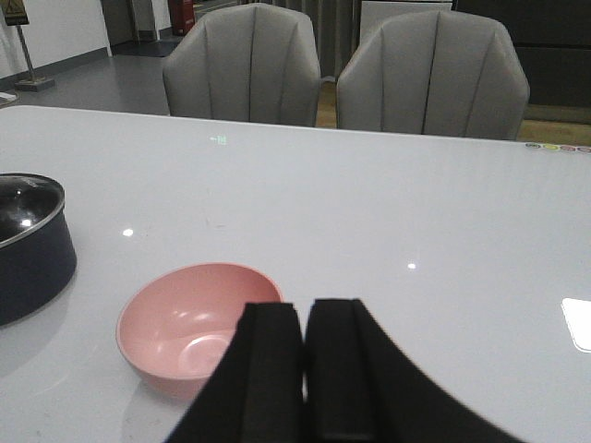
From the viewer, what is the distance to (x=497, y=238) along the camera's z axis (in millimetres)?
566

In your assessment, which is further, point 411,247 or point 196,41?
point 196,41

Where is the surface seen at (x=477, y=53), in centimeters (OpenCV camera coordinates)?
(47.5, -40.3, 117.8)

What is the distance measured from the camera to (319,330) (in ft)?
0.341

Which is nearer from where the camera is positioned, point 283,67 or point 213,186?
point 213,186

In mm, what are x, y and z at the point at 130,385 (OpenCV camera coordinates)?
(-134, 145, 379)

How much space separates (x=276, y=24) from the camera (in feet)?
4.416

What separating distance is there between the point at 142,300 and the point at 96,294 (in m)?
0.116

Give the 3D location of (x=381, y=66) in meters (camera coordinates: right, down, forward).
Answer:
(0.243, -0.393, 1.245)

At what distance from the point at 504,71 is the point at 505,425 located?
989 millimetres

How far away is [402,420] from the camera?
7.3cm

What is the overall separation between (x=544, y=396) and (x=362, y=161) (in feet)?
1.562

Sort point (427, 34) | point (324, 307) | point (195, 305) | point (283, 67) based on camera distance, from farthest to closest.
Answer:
1. point (283, 67)
2. point (427, 34)
3. point (195, 305)
4. point (324, 307)

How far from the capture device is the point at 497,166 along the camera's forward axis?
2.448 feet

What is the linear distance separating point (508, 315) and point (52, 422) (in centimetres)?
41.2

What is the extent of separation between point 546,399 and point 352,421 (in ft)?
1.195

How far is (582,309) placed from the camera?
457mm

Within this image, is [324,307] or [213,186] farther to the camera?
[213,186]

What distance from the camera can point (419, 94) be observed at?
1268 millimetres

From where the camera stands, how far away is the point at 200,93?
4.617 feet

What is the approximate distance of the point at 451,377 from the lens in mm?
386

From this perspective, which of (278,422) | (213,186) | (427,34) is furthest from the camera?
(427,34)

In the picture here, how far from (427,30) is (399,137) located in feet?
1.735
